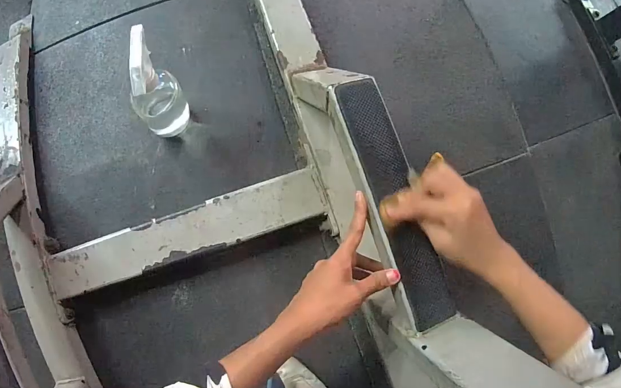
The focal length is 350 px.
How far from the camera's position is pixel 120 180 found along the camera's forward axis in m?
0.523

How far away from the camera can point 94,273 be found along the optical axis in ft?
1.484

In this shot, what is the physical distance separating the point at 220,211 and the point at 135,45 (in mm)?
262

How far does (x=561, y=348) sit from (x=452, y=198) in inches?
8.41

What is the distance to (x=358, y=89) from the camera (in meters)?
0.387

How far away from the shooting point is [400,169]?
1.240ft

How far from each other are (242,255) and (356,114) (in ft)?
0.902

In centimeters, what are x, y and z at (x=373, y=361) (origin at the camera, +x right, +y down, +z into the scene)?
(10.5, 28.5, 54.0)

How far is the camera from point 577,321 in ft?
0.900

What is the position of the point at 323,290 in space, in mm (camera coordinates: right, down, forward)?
(13, 96, 339)

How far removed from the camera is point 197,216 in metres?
0.495

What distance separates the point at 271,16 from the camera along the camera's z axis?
1.787 feet

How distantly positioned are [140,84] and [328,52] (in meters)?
0.354

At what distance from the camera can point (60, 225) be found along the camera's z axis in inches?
19.14

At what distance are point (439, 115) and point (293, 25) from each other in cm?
31.7

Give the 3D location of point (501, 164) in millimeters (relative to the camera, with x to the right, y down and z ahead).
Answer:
(392, -60, 641)

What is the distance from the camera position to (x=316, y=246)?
21.62 inches
